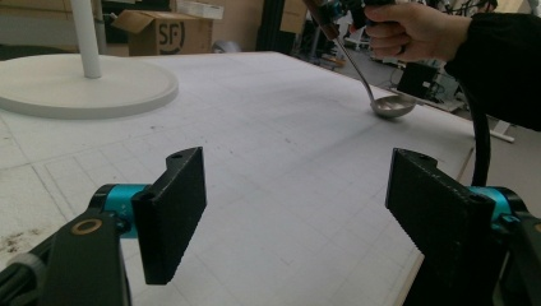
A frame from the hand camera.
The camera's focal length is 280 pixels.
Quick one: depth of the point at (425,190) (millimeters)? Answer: 84 millimeters
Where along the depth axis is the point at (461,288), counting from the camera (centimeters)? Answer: 7.0 centimeters
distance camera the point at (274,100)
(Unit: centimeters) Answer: 44.8 centimeters
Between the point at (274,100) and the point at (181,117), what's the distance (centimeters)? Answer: 16.9 centimeters
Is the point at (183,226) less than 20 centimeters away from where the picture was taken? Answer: Yep
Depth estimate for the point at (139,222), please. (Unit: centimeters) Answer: 6.6 centimeters
